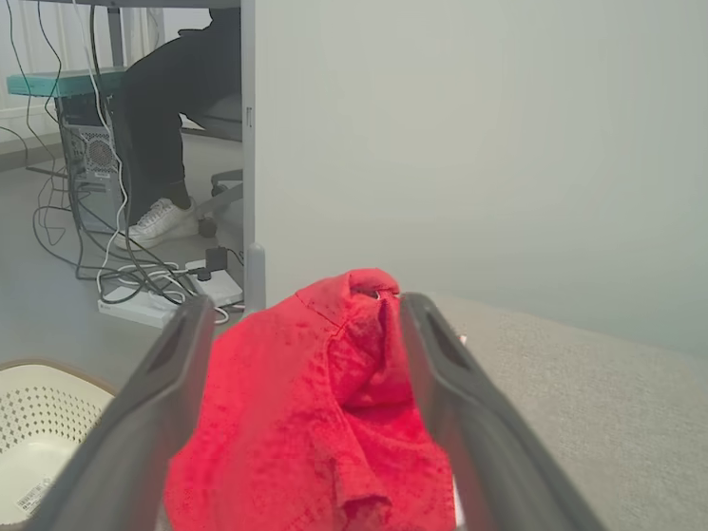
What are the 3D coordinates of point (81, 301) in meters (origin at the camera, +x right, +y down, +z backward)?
(-0.708, 0.094, -1.156)

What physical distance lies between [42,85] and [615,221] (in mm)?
1264

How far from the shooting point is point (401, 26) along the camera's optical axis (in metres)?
0.70

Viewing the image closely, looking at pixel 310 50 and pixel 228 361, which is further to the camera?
pixel 310 50

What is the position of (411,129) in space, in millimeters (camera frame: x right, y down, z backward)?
(92, -215, -752)

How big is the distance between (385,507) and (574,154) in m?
0.63

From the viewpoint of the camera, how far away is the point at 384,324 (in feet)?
0.82

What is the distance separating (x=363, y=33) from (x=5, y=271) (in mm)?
1209

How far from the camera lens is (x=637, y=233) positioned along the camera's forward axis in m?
0.69

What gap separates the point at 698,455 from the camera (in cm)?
32.6

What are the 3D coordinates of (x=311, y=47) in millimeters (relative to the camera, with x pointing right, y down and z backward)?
(-68, -352, -752)

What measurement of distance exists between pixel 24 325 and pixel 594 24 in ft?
4.13

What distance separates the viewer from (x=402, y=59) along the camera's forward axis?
71.7 centimetres

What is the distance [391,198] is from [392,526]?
63.3cm

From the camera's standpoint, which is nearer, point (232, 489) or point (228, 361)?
point (232, 489)

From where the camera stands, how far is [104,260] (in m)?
1.33

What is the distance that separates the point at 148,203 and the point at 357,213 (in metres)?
0.91

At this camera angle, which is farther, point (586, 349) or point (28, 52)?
point (28, 52)

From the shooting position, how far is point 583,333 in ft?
1.58

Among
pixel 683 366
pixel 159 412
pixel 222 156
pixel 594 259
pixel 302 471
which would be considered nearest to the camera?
pixel 159 412

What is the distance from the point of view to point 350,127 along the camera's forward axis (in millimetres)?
783

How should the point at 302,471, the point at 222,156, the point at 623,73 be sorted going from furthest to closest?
the point at 222,156, the point at 623,73, the point at 302,471

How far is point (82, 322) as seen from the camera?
107.4 centimetres
